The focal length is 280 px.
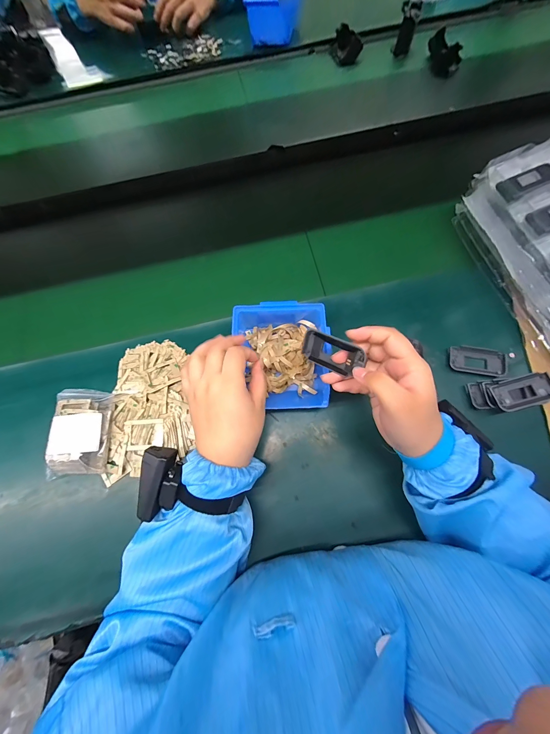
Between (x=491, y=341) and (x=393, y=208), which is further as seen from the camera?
(x=393, y=208)

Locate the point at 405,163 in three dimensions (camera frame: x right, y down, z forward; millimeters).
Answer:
(295, -459, 637)

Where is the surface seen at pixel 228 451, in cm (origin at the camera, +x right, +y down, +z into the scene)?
(-4.7, 8.6, 28.9)

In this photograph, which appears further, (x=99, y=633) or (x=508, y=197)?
(x=508, y=197)

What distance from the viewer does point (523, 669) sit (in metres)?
0.188

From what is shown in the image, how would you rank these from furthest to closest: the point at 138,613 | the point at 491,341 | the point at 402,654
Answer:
1. the point at 491,341
2. the point at 138,613
3. the point at 402,654

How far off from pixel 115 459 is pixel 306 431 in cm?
26.2

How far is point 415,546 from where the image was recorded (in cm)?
29.2

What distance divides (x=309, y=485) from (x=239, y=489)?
0.402 feet

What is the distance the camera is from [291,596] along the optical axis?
0.830ft

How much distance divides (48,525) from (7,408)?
0.199 metres

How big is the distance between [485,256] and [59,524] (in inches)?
28.19

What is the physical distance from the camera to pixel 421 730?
6.55 inches

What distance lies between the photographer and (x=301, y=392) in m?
0.394

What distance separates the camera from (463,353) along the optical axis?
0.406 meters

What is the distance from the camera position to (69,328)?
1041mm

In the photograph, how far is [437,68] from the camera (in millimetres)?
630

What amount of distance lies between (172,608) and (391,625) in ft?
0.657

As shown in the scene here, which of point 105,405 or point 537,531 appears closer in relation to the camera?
point 537,531

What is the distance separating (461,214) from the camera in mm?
463

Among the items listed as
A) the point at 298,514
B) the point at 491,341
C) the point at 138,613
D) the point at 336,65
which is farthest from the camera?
the point at 336,65

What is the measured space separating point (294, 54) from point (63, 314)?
40.07 inches

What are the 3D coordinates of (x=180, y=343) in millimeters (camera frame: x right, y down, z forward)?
(-145, -37, 436)
